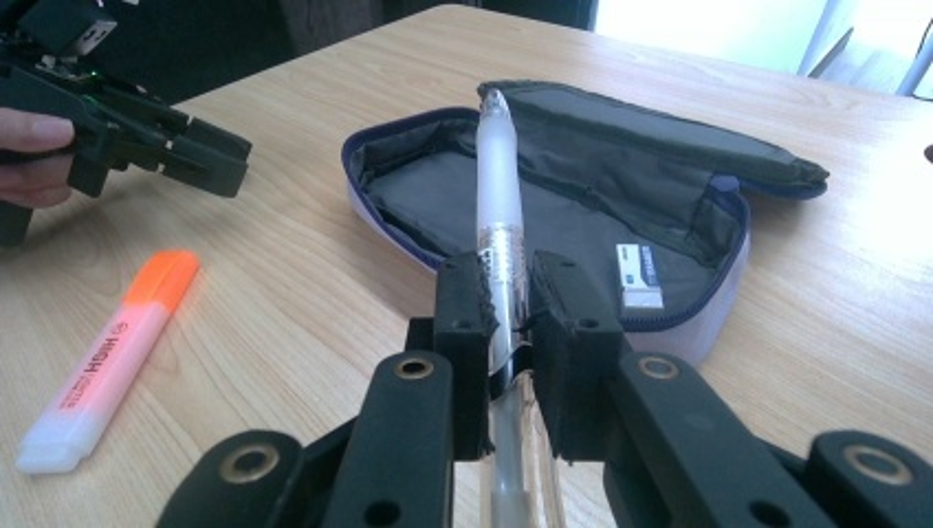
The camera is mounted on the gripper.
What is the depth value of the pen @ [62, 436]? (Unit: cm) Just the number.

18.7

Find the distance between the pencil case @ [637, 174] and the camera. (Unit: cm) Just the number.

27.4

